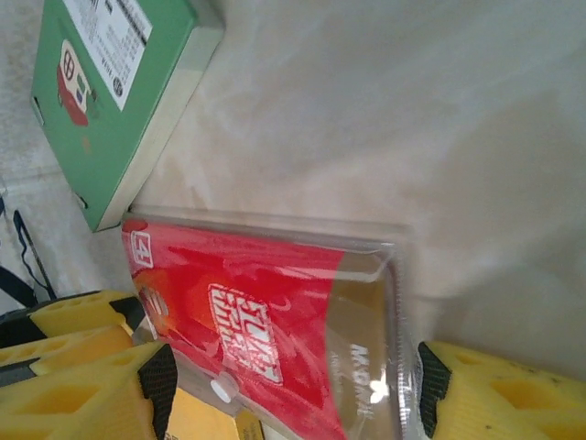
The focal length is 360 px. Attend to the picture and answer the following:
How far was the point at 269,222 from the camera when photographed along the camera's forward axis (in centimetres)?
12.5

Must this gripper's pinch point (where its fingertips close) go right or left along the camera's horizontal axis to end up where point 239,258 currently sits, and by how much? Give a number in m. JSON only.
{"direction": "left", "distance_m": 0.020}

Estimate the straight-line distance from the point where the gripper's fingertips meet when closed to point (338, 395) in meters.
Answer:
0.03

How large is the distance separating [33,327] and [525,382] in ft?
0.80

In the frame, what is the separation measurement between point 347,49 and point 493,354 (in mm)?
81

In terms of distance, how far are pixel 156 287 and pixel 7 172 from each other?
351 millimetres

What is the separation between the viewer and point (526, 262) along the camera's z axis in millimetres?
74

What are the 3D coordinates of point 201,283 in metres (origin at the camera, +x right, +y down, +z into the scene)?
(-0.038, 0.025, 0.150)

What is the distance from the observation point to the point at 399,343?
0.10 meters

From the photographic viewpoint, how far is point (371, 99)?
0.09 meters

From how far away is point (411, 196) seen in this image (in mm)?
88

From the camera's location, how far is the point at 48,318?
0.21m

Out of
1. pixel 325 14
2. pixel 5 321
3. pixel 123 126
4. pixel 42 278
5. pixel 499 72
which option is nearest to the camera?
pixel 499 72

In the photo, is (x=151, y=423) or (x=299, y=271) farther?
(x=299, y=271)

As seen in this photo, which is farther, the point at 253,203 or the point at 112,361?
the point at 253,203

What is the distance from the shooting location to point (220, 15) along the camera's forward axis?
11.4 centimetres

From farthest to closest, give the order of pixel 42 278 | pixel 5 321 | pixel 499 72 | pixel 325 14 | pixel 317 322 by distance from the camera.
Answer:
pixel 42 278 → pixel 5 321 → pixel 317 322 → pixel 325 14 → pixel 499 72

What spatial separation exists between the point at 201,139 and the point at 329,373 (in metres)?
0.10

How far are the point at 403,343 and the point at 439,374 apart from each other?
0.02 m

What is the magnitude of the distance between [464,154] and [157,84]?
10.2cm

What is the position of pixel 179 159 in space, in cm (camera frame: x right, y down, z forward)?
(-4.8, -2.7, 15.2)

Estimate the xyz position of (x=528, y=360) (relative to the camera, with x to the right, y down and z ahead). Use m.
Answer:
(0.052, 0.030, 0.079)

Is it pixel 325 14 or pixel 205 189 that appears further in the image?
pixel 205 189

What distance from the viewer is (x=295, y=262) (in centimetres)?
11.2

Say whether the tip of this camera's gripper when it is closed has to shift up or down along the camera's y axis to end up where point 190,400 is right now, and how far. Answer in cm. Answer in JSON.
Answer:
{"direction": "down", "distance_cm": 5.3}

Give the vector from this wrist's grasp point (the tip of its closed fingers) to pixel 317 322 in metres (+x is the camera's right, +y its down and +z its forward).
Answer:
(0.007, -0.005, 0.017)

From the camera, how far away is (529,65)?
0.07 m
